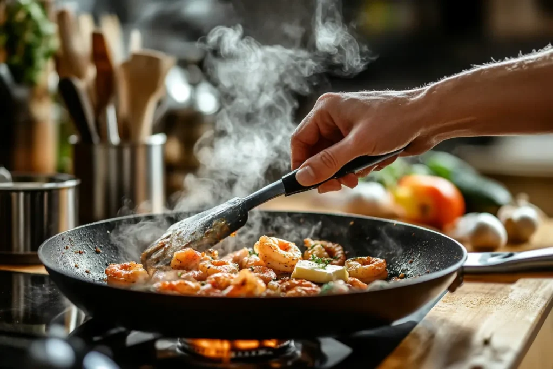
How far is the wooden spoon at pixel (144, 88) from me, looking through this camera? Use a full sentence.
Answer: From where the picture was taken, the wooden spoon at pixel (144, 88) is about 113.6 cm away.
How far is the black rubber grip from me, looking through this camera? Use a full sentence.
Answer: From where the picture was taken, the black rubber grip is about 89.7 cm away.
How far is the cucumber at pixel (481, 192) from me, looking through this camera? Use a full sentence.
Answer: From where the picture was taken, the cucumber at pixel (481, 192) is about 129.6 cm away.
How far is the stainless steel canister at pixel (120, 178) from me, looking through this camera? Use a full sentence.
Answer: From where the picture was taken, the stainless steel canister at pixel (120, 178) is about 113.9 cm away.
How far is pixel (479, 94) from me, looking through this camera? Use a full sentence.
Answer: From where the picture was taken, pixel (479, 94) is about 86.5 cm away.
